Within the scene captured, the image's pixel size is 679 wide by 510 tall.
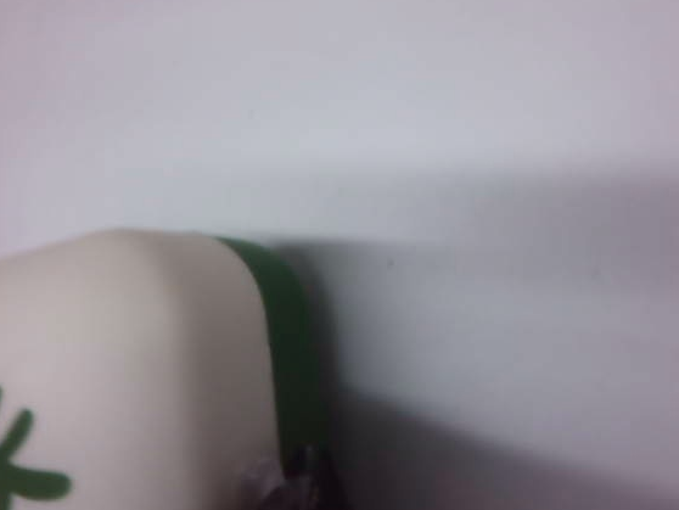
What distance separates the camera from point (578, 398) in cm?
11.3

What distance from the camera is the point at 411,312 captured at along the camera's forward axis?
13.2 centimetres

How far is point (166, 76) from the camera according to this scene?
0.174 metres

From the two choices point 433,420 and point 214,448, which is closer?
point 214,448

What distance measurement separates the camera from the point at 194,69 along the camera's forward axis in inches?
6.66

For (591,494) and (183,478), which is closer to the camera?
(183,478)

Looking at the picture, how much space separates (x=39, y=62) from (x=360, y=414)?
0.171 meters

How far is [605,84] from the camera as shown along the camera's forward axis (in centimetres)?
11.4

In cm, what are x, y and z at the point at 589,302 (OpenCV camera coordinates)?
(5.2, 1.0, 11.3)

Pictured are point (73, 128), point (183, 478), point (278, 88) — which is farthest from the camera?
point (73, 128)

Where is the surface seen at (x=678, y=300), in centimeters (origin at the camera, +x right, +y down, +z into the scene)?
(6.6, 0.9, 10.6)

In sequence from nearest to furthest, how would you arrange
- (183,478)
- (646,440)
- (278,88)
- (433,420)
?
(183,478) < (646,440) < (433,420) < (278,88)

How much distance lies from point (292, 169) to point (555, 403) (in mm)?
87

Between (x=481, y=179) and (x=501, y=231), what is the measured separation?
0.043ft

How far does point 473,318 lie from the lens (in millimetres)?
125

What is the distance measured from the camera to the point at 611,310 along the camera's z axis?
0.111 meters

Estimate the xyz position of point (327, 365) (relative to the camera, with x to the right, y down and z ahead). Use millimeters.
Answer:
(-3, 28, 141)

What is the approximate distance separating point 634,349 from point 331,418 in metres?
0.072

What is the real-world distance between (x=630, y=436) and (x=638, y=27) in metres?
0.083

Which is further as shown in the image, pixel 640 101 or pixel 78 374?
pixel 640 101

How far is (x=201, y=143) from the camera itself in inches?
6.54

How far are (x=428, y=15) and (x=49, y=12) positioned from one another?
147 mm

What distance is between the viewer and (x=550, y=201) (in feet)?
0.388
